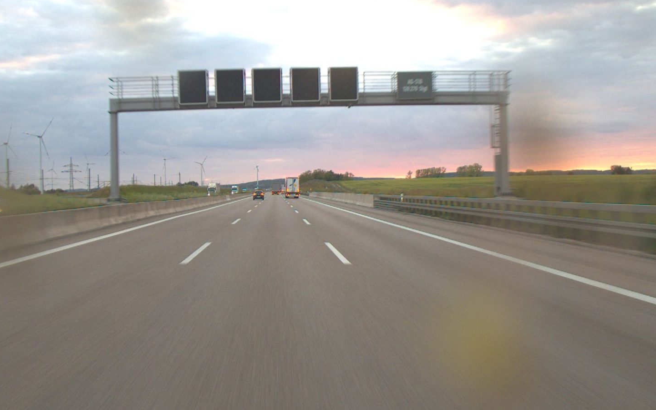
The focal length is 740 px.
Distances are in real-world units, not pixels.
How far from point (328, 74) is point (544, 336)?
93.3 ft

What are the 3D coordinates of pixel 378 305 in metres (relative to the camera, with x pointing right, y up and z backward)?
(0.71, -1.37, -10.63)

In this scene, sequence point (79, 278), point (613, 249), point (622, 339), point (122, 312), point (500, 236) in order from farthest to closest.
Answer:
point (500, 236) → point (613, 249) → point (79, 278) → point (122, 312) → point (622, 339)

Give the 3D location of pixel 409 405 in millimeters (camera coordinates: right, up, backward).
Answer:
(614, -1444, -5639)

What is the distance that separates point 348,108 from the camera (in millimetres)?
36511

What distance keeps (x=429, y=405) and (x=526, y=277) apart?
9243mm

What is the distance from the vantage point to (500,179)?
37691 millimetres

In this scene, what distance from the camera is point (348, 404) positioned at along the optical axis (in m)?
5.61

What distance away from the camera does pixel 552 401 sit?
19.2 ft

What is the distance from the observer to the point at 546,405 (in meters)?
5.68

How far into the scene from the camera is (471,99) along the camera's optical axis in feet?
122

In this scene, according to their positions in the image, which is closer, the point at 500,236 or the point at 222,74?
the point at 500,236

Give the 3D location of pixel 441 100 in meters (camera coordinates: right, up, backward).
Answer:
(5.67, 5.00, -36.96)

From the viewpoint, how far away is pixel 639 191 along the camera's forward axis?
26101mm

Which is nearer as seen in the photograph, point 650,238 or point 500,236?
point 650,238

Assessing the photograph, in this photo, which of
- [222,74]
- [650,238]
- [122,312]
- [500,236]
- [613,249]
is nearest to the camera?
[122,312]

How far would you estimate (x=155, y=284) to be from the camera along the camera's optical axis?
12865 millimetres

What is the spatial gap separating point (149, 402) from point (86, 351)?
2.11 meters

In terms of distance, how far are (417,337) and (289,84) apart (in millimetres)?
28375

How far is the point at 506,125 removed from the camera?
37.2 metres

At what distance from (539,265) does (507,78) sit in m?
22.5

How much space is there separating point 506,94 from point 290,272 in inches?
1006

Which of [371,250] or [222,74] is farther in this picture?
[222,74]
